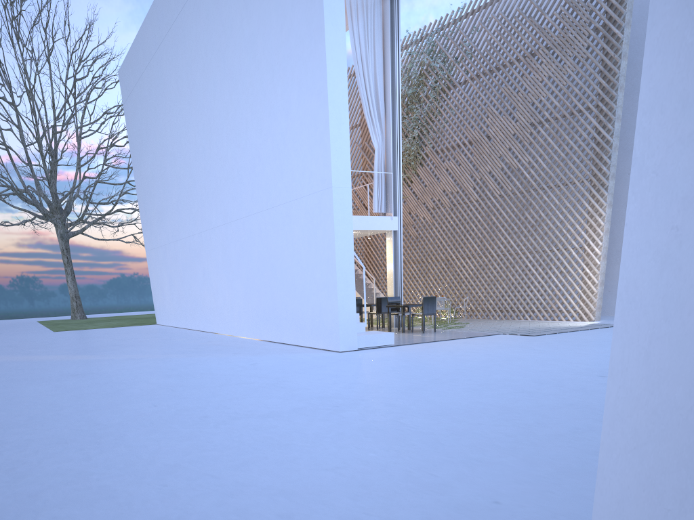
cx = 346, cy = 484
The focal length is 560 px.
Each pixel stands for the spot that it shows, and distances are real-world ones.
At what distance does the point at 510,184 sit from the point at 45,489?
7.88 meters

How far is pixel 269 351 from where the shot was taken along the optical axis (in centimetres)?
559

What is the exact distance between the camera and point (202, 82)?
674 centimetres

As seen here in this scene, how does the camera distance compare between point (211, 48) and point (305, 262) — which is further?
point (211, 48)

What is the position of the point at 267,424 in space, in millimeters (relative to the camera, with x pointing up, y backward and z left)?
(280, -2607, 372)

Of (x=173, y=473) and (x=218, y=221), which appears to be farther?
(x=218, y=221)

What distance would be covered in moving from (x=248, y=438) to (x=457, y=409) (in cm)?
104

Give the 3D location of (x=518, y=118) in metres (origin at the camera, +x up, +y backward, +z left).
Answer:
(4.85, -7.39, -2.27)

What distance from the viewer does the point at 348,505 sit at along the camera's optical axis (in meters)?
1.60

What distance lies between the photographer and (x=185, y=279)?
29.7 ft

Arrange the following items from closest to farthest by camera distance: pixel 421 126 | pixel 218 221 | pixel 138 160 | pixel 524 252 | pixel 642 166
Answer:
pixel 642 166 → pixel 218 221 → pixel 524 252 → pixel 421 126 → pixel 138 160

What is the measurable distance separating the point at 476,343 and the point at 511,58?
4.65m

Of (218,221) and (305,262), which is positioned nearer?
(305,262)

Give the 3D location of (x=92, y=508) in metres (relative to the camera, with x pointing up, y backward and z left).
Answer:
(-0.07, -1.67, 0.76)

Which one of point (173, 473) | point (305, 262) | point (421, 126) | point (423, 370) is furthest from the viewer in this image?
point (421, 126)

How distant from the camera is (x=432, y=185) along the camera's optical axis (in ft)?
28.9

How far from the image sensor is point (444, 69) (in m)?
8.11

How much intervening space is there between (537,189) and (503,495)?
288 inches

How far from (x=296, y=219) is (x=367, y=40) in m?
2.97

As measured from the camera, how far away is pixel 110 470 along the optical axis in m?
2.03

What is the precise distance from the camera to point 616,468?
2.32ft

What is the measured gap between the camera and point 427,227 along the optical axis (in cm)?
908

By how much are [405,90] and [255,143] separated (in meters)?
4.05
